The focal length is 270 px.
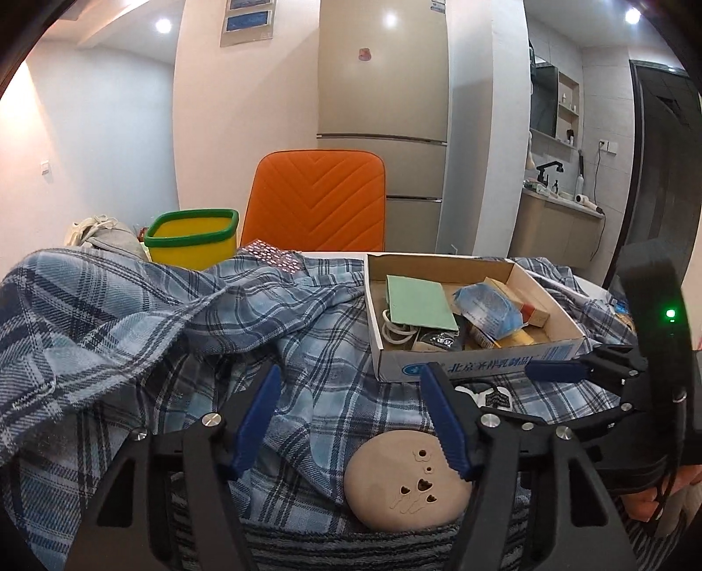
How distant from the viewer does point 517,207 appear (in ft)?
3.783

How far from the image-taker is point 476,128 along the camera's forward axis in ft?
3.499

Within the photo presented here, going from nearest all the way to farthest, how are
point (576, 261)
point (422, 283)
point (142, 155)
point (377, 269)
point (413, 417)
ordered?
point (413, 417), point (422, 283), point (377, 269), point (576, 261), point (142, 155)

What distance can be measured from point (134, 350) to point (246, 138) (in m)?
1.596

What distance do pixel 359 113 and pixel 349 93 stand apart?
9.5cm

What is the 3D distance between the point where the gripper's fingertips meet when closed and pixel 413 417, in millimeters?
87

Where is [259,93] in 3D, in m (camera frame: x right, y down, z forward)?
(-0.513, -1.140, 1.138)

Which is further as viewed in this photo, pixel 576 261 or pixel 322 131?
pixel 576 261

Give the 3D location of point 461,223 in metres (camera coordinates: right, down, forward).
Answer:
(0.618, -0.405, 1.378)

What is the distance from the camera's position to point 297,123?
1.266 m

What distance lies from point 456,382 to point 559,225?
5.095 ft

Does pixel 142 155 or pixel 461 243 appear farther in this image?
pixel 142 155

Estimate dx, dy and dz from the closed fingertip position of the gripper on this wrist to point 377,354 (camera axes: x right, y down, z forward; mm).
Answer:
(22, 12, 84)

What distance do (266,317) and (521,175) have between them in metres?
1.392

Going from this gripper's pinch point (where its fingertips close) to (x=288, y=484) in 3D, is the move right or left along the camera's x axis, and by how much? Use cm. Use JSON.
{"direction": "left", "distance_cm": 4.1}

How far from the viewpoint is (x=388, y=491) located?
5.03 inches

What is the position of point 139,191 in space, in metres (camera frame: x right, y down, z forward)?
(-2.376, -1.179, 2.157)

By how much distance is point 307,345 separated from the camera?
0.883 feet

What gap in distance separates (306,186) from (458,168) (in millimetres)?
1119

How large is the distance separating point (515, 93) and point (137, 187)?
3.419m

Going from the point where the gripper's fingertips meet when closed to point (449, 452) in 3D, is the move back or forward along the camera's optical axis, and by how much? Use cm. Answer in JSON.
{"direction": "back", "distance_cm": 5.9}

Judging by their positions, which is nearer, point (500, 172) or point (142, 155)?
point (500, 172)

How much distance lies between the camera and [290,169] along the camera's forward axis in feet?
2.013

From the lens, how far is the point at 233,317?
8.13 inches

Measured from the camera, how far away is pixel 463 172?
1286 millimetres

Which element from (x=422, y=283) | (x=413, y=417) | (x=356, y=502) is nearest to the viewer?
(x=356, y=502)

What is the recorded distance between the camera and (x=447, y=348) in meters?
0.234
